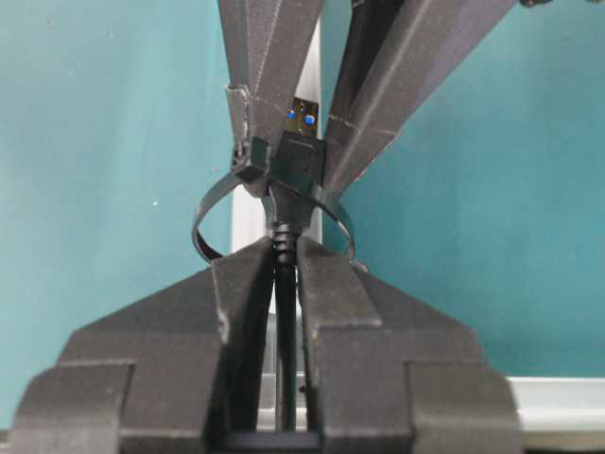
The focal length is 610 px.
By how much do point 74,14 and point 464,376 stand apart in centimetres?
23.6

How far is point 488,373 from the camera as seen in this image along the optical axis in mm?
76

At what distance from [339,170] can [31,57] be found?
0.165m

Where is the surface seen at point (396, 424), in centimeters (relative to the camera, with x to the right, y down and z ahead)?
(1.1, 2.1, 6.8)

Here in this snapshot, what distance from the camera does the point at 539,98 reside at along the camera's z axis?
263 millimetres

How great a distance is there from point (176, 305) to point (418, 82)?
0.205ft

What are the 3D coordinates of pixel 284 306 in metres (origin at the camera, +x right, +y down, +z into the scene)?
(-0.004, 0.018, 0.160)

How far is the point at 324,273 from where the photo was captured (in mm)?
116

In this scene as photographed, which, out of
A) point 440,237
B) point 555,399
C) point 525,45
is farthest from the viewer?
point 525,45

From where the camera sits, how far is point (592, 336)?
227mm

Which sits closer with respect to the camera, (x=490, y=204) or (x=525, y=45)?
(x=490, y=204)

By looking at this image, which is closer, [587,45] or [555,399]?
[555,399]

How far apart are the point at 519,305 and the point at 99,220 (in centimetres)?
15.7

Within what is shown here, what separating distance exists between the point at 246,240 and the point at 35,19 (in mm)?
138

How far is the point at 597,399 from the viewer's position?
0.635ft

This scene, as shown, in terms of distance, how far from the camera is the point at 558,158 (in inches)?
9.97

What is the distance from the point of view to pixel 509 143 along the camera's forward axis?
253mm

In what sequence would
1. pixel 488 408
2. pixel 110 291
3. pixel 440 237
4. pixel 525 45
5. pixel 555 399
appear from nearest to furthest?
1. pixel 488 408
2. pixel 555 399
3. pixel 110 291
4. pixel 440 237
5. pixel 525 45

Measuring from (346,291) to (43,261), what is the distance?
14.7 centimetres

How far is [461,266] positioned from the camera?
0.231 metres

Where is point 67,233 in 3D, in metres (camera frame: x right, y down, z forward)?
(-0.082, -0.001, 0.218)

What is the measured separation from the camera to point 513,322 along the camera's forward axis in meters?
0.225

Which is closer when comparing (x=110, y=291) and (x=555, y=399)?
(x=555, y=399)
